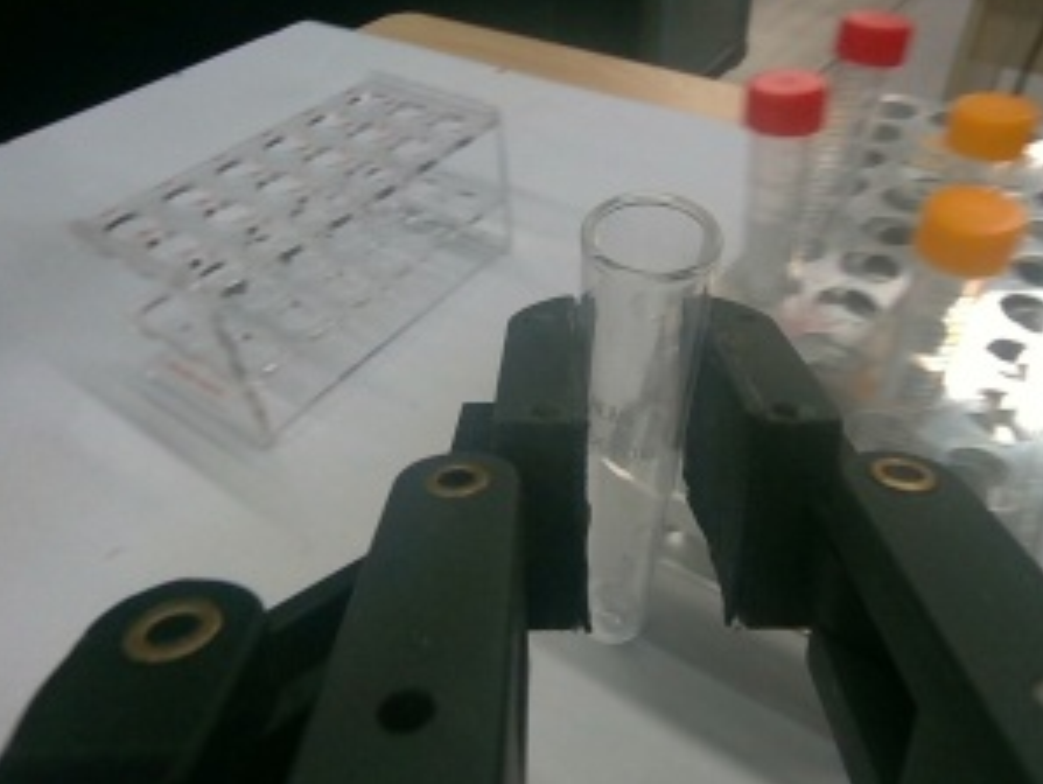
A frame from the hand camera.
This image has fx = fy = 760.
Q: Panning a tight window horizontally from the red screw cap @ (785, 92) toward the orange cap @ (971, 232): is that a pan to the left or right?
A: right
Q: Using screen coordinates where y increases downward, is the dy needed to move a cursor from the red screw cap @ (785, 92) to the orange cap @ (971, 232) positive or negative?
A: positive
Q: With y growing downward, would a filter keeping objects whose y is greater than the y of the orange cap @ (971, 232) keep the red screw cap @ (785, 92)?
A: no
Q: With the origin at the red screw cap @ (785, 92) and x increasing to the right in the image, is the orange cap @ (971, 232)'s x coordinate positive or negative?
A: positive
